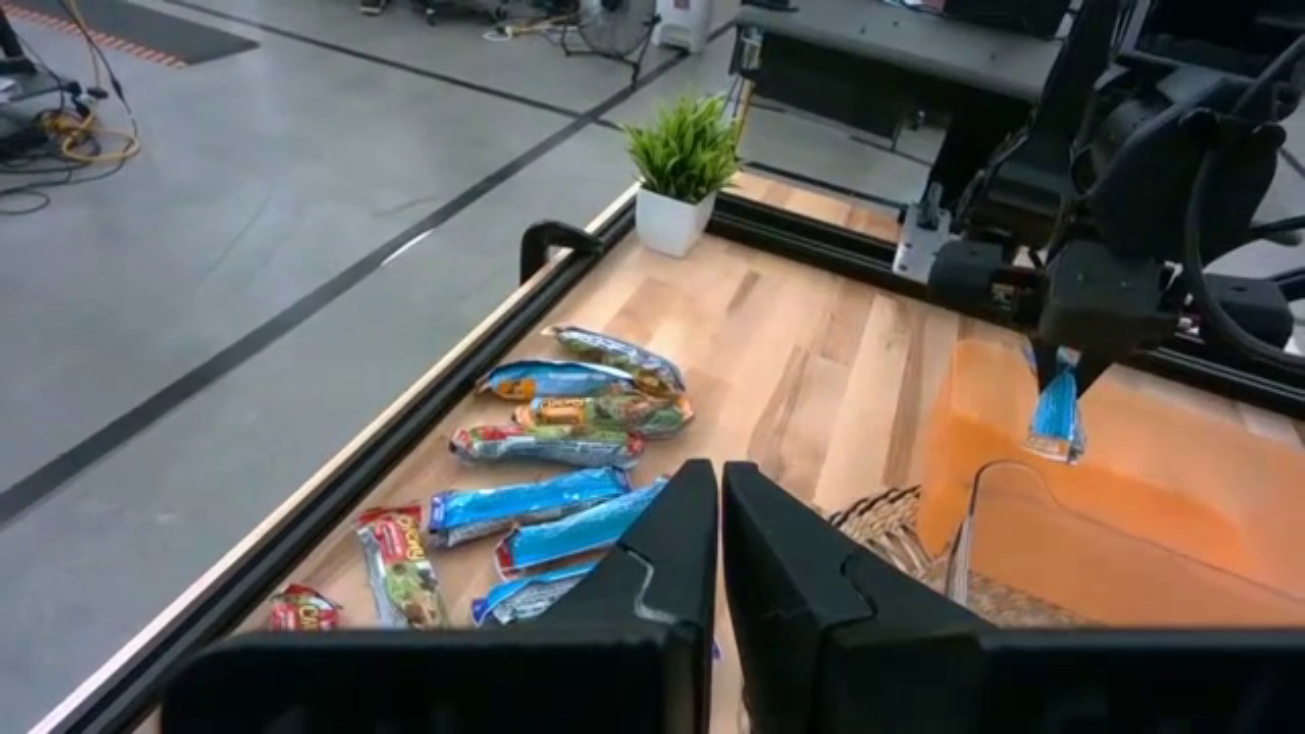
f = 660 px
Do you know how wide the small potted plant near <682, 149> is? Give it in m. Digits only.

0.090

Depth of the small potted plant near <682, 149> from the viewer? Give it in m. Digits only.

0.629

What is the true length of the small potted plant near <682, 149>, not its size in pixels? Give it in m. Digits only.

0.136

